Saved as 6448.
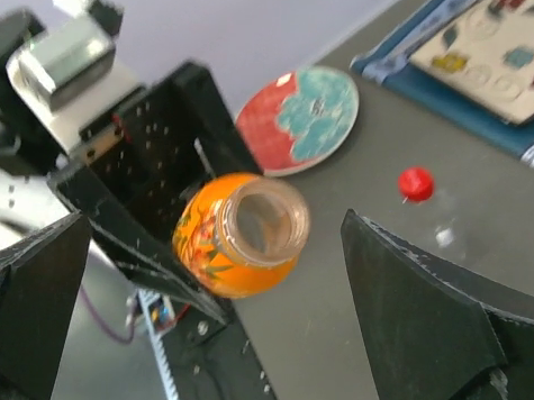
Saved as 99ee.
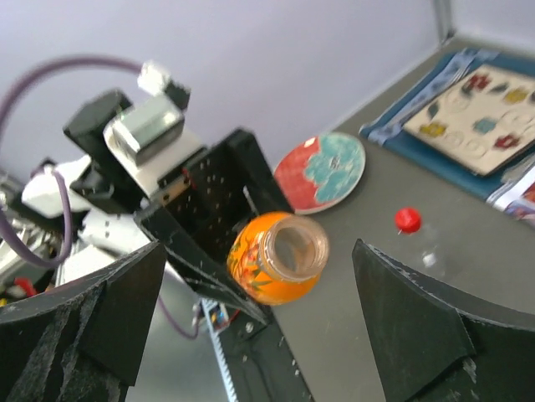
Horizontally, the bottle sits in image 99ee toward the right.
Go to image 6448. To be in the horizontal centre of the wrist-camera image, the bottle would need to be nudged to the left.
